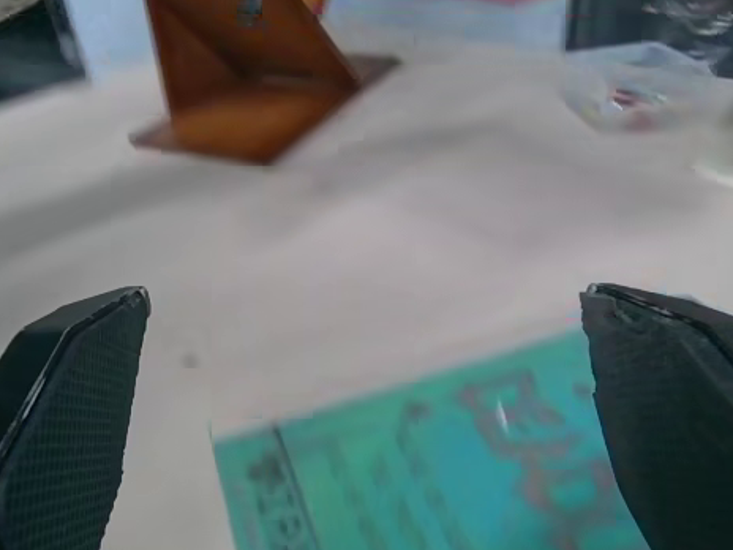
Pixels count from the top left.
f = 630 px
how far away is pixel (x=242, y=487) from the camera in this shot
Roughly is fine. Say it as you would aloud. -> twenty-four centimetres
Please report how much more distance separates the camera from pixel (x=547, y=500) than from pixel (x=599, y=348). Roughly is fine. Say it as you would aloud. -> fourteen centimetres
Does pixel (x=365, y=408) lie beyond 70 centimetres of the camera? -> no
